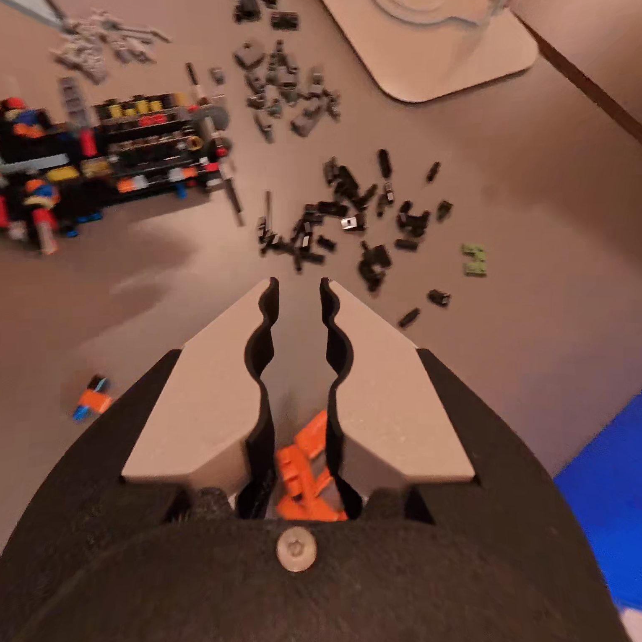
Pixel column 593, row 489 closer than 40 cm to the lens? yep
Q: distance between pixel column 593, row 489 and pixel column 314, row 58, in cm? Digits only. 35.3
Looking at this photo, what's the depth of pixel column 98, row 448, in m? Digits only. 0.065
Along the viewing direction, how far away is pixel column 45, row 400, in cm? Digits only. 18.0
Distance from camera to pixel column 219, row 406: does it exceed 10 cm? nope
